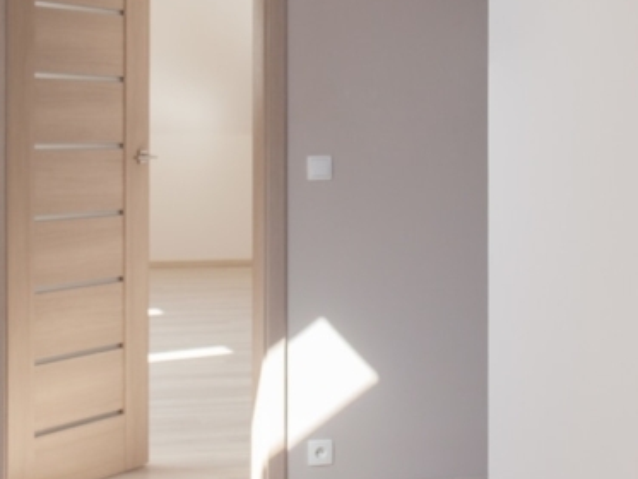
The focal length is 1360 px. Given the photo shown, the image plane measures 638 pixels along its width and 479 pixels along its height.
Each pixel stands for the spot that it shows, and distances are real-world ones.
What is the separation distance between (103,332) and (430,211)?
1.32 metres

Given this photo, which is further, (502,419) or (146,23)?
(146,23)

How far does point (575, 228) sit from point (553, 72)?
0.31m

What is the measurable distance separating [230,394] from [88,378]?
1.60 m

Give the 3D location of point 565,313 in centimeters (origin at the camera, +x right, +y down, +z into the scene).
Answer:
(47, 14, 257)

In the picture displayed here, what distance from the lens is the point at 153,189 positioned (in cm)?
1189

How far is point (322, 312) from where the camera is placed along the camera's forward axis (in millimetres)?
4909

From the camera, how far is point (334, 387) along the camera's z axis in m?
4.94

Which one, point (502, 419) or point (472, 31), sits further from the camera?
point (472, 31)

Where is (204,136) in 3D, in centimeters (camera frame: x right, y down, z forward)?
(-103, -93, 1226)

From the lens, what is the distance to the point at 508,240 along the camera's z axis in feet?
9.27

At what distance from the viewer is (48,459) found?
497 centimetres

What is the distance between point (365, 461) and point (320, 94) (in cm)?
133

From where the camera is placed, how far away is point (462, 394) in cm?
503

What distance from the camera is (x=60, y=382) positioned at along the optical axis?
501 cm

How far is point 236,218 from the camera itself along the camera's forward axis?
12.3m

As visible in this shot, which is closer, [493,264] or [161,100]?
[493,264]

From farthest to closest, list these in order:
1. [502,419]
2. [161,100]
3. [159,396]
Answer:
[161,100] > [159,396] > [502,419]

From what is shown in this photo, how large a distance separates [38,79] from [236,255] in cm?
750

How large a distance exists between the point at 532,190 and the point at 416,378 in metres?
2.37

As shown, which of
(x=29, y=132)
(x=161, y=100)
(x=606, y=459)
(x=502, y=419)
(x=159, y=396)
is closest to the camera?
(x=606, y=459)

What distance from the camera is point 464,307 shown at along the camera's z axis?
16.5ft

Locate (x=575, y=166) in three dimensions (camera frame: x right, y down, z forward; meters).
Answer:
(0.48, -0.13, 2.50)
